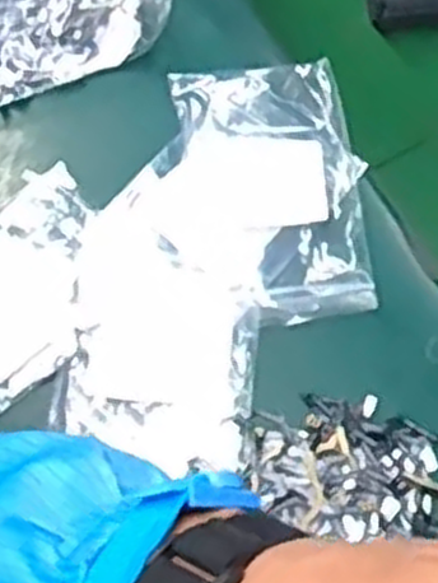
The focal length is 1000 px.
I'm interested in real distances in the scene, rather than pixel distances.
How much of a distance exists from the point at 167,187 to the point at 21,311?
4.03 inches

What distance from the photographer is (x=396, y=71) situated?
1.879ft

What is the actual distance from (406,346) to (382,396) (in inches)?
1.10

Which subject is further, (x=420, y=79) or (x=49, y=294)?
(x=420, y=79)

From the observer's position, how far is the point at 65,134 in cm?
56.4

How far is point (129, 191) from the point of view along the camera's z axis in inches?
21.41

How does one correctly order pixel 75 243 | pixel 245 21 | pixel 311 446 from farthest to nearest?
pixel 245 21 → pixel 75 243 → pixel 311 446

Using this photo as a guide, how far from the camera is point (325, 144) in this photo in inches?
21.46

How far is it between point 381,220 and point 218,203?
88 millimetres

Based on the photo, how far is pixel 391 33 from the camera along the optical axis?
1.909 ft

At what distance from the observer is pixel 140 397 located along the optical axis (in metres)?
0.504

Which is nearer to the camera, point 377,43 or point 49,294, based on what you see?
point 49,294

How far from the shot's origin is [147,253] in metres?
0.530

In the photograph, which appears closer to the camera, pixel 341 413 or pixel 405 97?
pixel 341 413

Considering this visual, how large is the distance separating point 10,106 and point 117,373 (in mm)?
175

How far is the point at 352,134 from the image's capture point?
55.0 cm

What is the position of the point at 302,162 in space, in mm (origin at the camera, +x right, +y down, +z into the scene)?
(46, -71, 542)

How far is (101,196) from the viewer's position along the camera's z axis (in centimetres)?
54.3

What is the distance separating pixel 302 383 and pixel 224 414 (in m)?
0.041

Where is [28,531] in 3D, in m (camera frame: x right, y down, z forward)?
(-0.056, 0.070, 0.303)

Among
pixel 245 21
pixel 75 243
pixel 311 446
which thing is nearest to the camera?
pixel 311 446

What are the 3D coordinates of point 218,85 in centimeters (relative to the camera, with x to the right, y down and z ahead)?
(0.0, -11.5, 55.1)

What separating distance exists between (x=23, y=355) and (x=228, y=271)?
0.112 metres
